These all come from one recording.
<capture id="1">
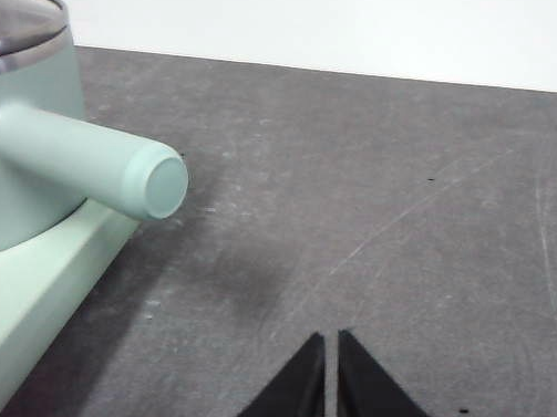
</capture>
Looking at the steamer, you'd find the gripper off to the right in this shot.
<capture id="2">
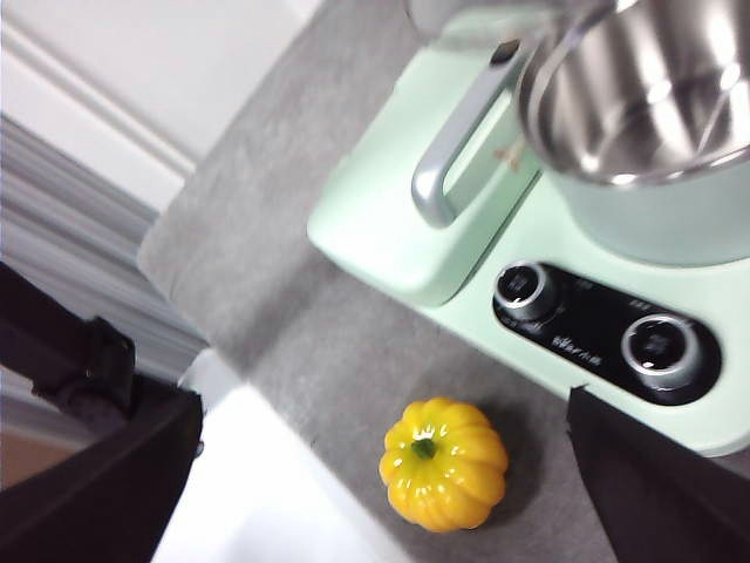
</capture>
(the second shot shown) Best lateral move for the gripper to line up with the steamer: right.
